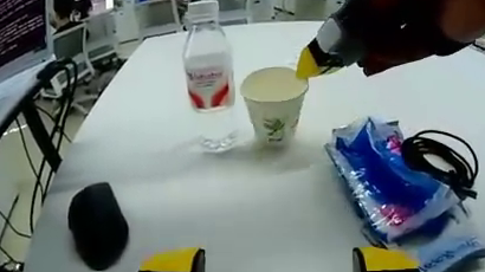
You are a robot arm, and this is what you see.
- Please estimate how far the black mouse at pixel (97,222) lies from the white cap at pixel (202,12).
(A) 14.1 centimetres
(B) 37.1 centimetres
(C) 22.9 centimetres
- C
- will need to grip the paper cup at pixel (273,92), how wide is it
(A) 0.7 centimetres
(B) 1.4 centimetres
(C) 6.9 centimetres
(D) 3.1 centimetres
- C
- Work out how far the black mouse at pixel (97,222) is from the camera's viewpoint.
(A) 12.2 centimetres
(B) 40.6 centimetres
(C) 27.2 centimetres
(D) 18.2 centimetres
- D
